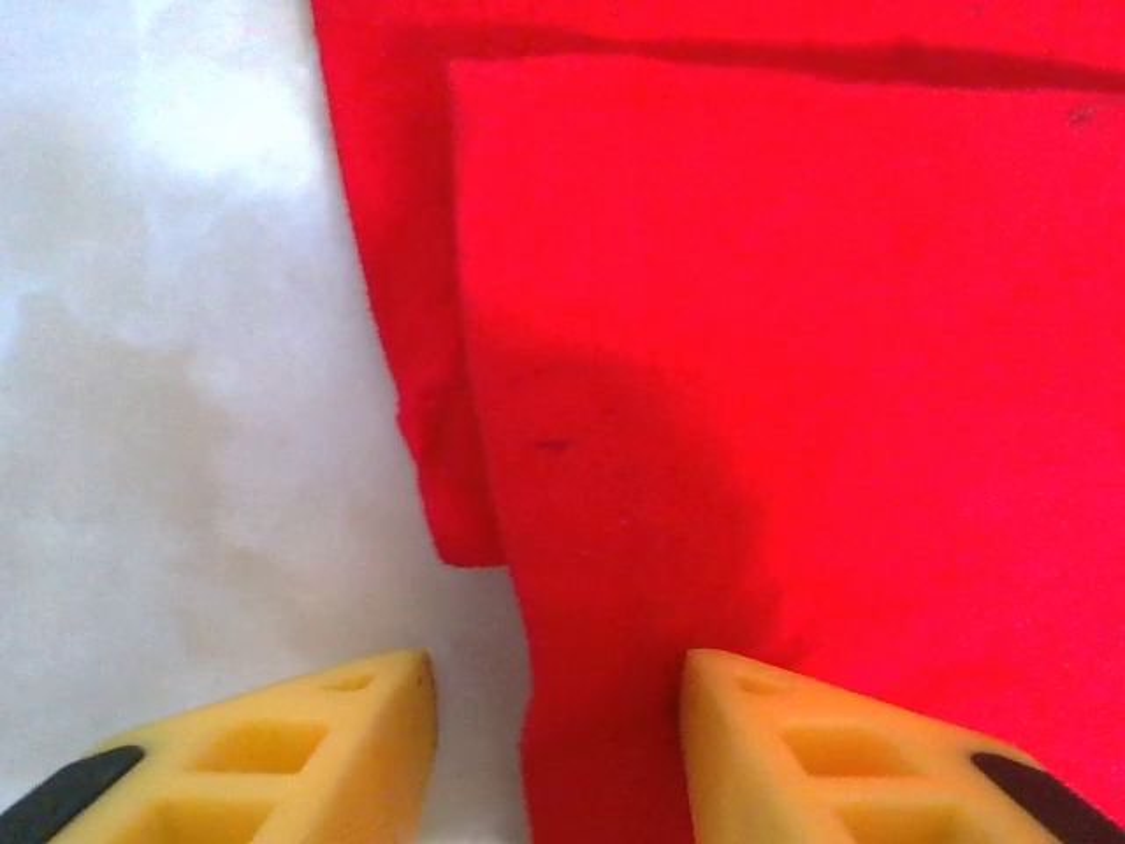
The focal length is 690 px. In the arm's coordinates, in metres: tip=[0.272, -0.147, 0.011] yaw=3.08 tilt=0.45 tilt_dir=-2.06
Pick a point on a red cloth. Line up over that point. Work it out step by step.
Red cloth: pixel (791, 317)
Going straight down, the gripper lands at: (556, 680)
Offset right in the image ≈ 0.029 m
Offset up in the image ≈ 0.049 m
Image right, in the arm's axes = (cos(yaw), sin(yaw)) = (cos(3.08), sin(3.08)) = (-0.998, 0.062)
Image up, in the arm's axes = (-sin(yaw), cos(yaw)) = (-0.062, -0.998)
Move = offset right * image right + offset up * image up = 0.029 * (-0.998, 0.062) + 0.049 * (-0.062, -0.998) = (-0.032, -0.047) m
Goal = tip + move = (0.272, -0.147) + (-0.032, -0.047) = (0.240, -0.194) m
Distance to move = sqrt((-0.032)^2 + (-0.047)^2) = 0.057 m
Lined up before the move (within 0.02 m)? 0.057 >= 0.02, so no
